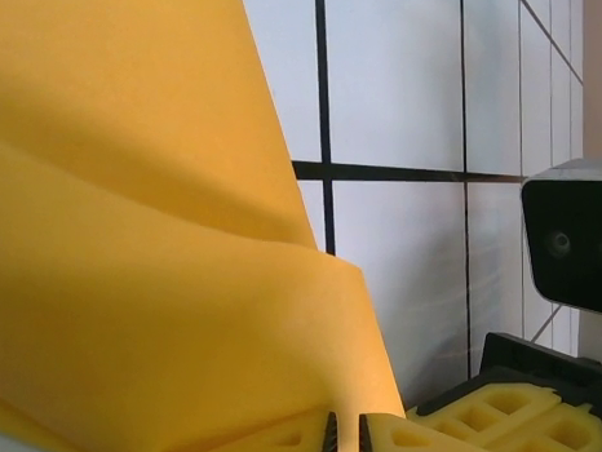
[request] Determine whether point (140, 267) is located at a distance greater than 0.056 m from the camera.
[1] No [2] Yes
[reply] 2
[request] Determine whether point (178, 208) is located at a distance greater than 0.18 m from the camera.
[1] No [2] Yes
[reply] 1
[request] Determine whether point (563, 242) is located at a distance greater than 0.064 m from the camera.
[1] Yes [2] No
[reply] 1
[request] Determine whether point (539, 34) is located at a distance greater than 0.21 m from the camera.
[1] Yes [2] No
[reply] 1
